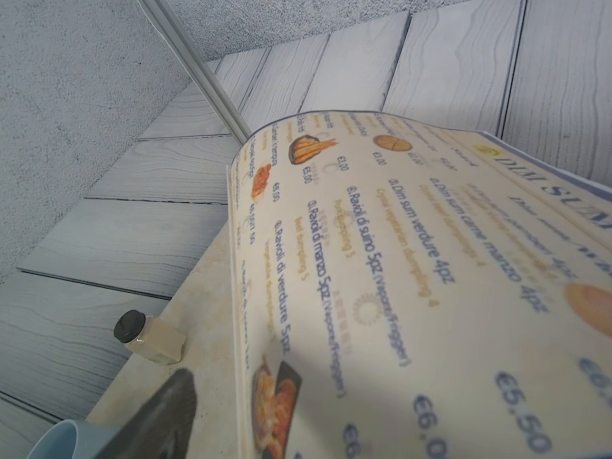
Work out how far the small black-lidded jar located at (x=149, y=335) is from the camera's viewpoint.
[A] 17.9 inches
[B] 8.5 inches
A
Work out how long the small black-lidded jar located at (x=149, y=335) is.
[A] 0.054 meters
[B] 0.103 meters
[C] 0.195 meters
B
